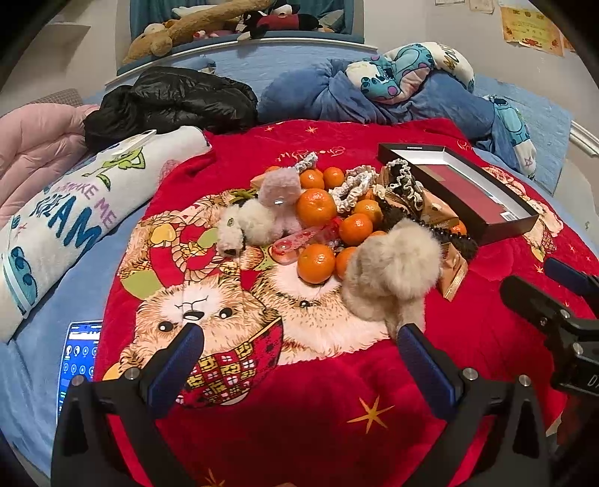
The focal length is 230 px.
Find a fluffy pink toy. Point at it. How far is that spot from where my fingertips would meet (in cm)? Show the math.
Where the fingertips would meet: at (299, 317), depth ≈ 13.1 cm
Fluffy pink toy: at (279, 193), depth ≈ 21.7 cm
Forward = object depth - fingertip depth = 21.7 - 13.1 = 8.6 cm
Right of the fingertips ≈ -2.0 cm
Down from the fingertips ≈ -9.7 cm
Distance = √(forward² + right² + down²) = √(8.6² + (-2.0)² + (-9.7)²) = 13.1 cm
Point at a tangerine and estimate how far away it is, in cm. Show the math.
Position in the image: (317, 259)
Edge pixels: (316, 244), (316, 284)
Apparent size = 284 - 244 = 40 px
Physical size ≈ 3.8 cm
Distance = focal length · physical size / apparent size = 230 · 3.8 / 40 = 21.9 cm
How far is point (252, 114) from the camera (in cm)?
65.6
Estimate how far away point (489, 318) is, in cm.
17.0
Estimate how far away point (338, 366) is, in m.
0.15
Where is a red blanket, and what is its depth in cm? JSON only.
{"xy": [310, 398], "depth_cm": 13.1}
